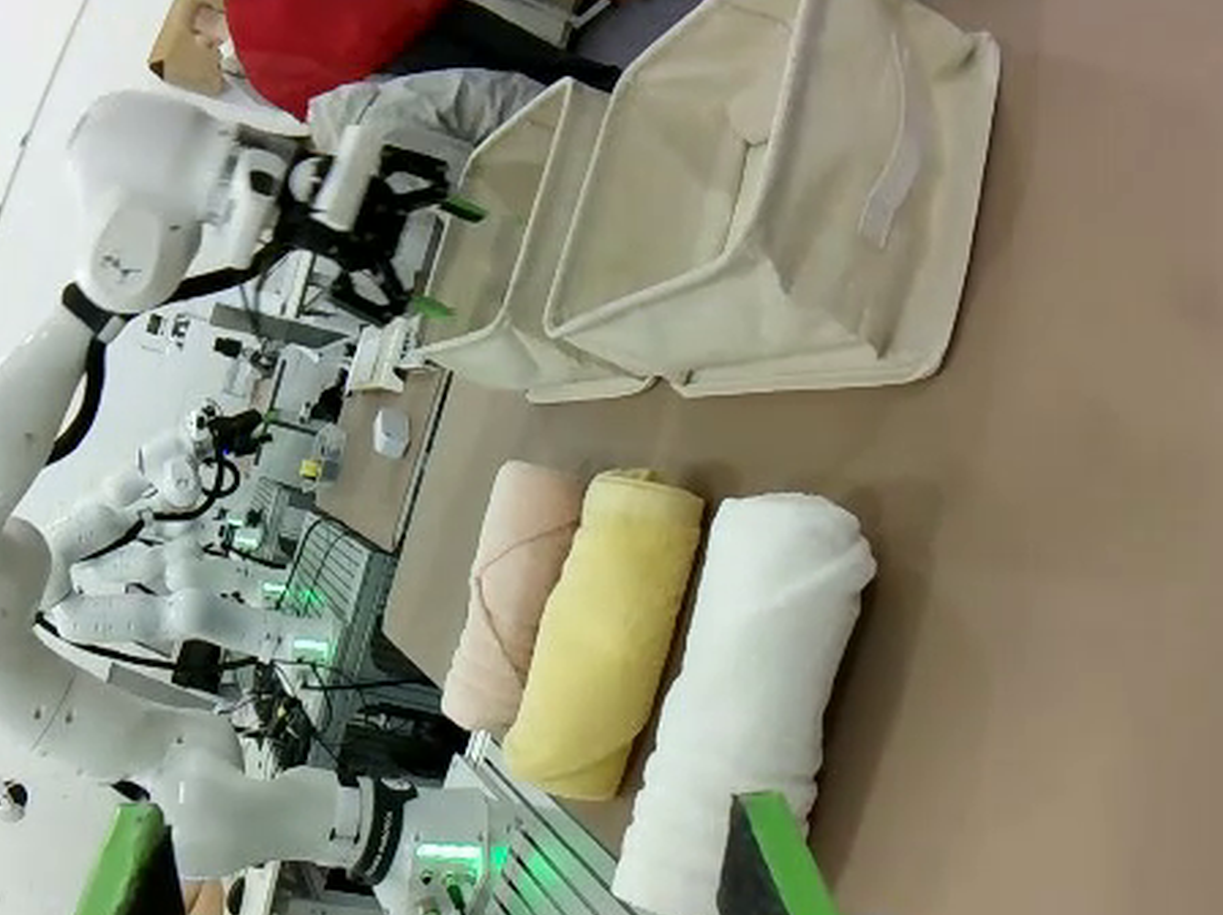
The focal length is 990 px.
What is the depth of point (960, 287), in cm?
44.8
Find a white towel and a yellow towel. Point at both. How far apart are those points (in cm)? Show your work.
White towel: pixel (785, 556), depth ≈ 44.4 cm
Yellow towel: pixel (611, 616), depth ≈ 61.5 cm
Difference in the image plane ≈ 6.9 cm
Depth difference = 61.5 - 44.4 = 17.1 cm
Distance = √(difference in the image plane² + depth difference²) = √(6.9² + 17.1²) = 18.4 cm
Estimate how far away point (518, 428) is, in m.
1.015
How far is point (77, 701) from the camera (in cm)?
94.3
